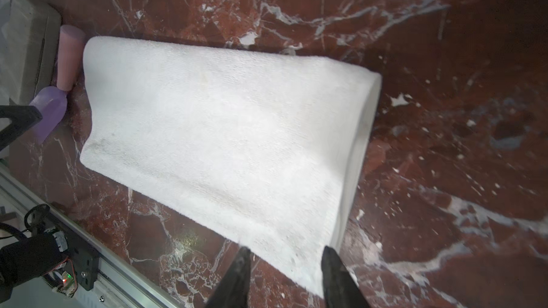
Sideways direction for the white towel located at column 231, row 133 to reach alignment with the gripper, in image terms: right.
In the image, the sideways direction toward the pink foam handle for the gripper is left.
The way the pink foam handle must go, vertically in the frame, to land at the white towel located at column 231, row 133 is down.
